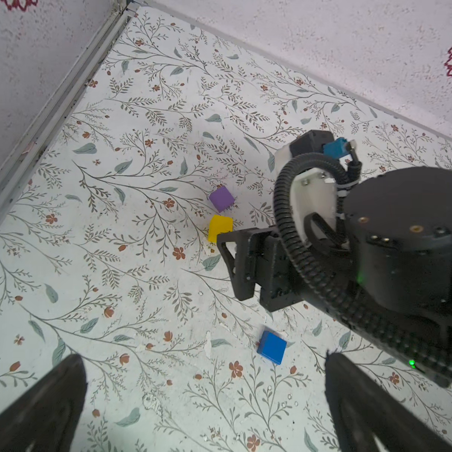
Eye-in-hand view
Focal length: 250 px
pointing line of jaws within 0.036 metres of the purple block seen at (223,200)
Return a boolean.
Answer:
false
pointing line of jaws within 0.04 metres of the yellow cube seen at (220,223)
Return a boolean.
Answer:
false
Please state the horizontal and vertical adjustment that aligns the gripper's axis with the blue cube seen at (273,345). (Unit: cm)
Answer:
9.0 centimetres right, 20.1 centimetres down
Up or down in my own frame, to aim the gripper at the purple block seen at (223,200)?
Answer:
down
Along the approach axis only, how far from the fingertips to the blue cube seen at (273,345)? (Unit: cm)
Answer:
17.2 centimetres
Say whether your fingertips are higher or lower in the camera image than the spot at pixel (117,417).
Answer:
higher
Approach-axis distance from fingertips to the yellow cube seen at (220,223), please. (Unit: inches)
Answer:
10.5 inches
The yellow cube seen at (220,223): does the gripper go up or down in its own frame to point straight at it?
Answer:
down
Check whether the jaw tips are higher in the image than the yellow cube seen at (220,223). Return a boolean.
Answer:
false
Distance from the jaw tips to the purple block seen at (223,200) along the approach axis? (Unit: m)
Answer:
0.310 metres
